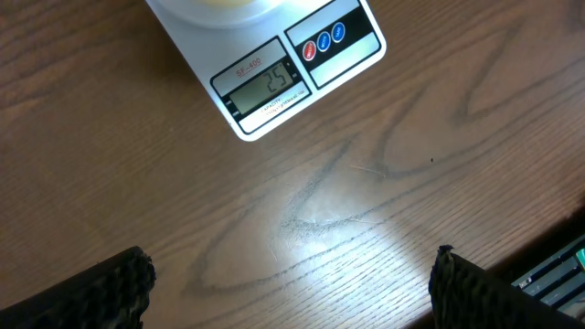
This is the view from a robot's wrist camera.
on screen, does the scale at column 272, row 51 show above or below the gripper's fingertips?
In the image, the scale at column 272, row 51 is above the gripper's fingertips.
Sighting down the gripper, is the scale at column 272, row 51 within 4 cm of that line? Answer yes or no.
no
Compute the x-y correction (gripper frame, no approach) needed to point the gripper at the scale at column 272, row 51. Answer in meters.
Go 0.018 m to the left and 0.049 m up.
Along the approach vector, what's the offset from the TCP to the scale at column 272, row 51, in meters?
Looks like 0.188 m.
